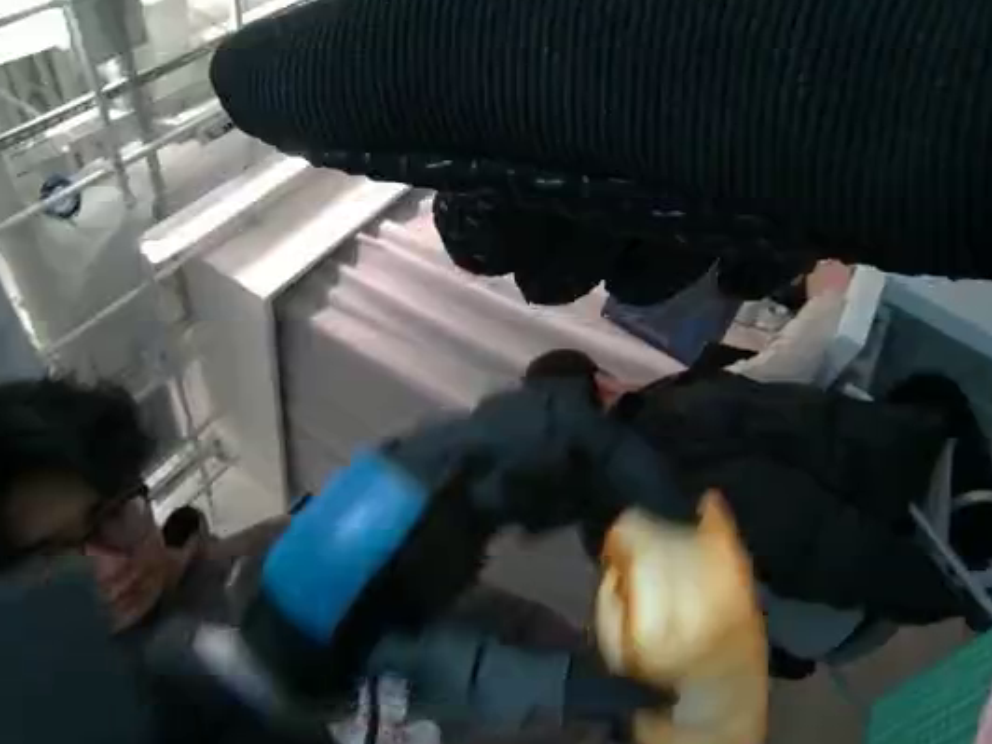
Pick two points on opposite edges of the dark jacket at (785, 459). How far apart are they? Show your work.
Real span ≈ 31.0 cm
Opposite edges: (761, 582), (800, 386)
Span in the image = √((800 − 761)² + (582 − 386)²) = 200 px
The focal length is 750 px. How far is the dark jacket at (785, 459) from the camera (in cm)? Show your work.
Distance = focal length × real span / span in the image = 750 × 31.0 / 200 = 116.2 cm
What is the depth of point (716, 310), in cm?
192.9
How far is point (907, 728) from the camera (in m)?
0.489
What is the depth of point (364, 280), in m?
3.117
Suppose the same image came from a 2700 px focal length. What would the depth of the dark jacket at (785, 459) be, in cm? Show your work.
Distance = focal length × real span / span in the image = 2700 × 31.0 / 200 = 418.5 cm
